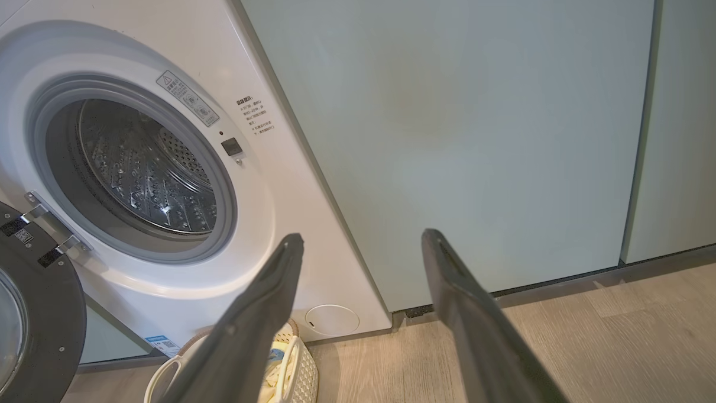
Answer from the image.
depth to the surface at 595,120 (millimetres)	351
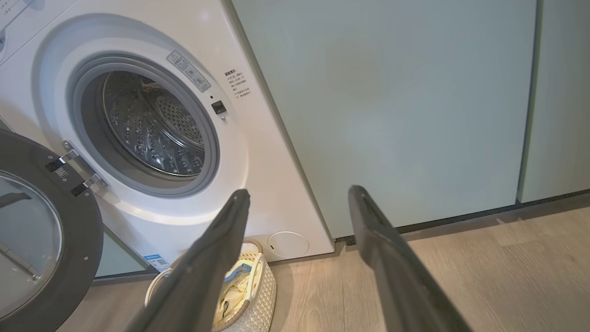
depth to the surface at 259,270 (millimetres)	535
